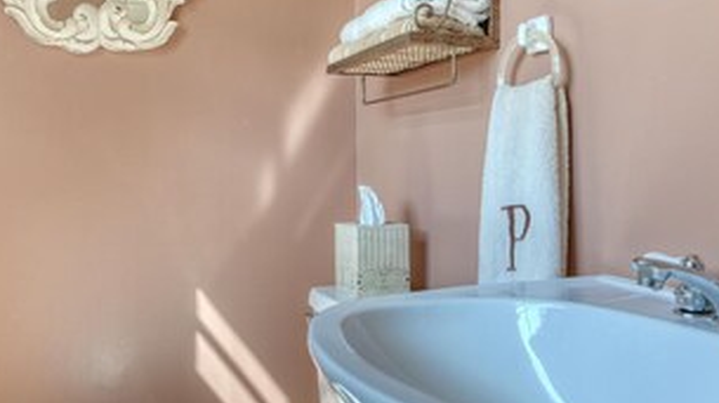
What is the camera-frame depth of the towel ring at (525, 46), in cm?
115.0
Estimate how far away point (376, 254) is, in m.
1.54
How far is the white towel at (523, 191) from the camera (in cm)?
110.7
